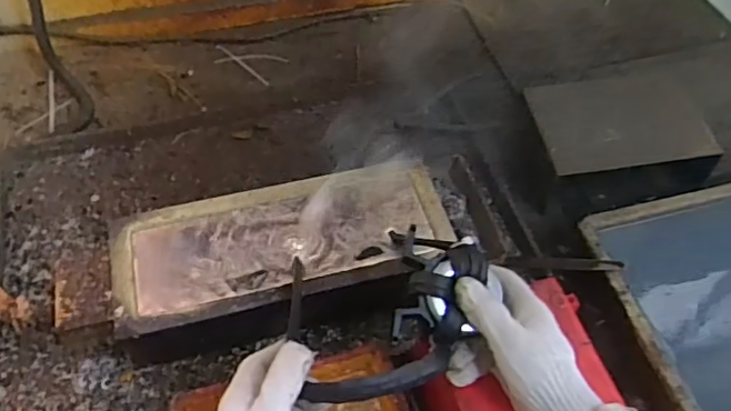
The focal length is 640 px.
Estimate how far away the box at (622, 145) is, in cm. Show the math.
Opposite edges: (547, 154), (704, 117)
Actual size ~ 20.5 cm
Apparent size = sqrt((704 - 547)**2 + (154 - 117)**2) = 161 px
Depth = focal length * actual size / apparent size = 640 * 20.5 / 161 = 81.5 cm
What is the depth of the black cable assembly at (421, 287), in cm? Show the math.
Opposite edges: (286, 331), (477, 332)
Actual size ~ 16.0 cm
Apparent size = sqrt((477 - 286)**2 + (332 - 331)**2) = 191 px
Depth = focal length * actual size / apparent size = 640 * 16.0 / 191 = 53.6 cm
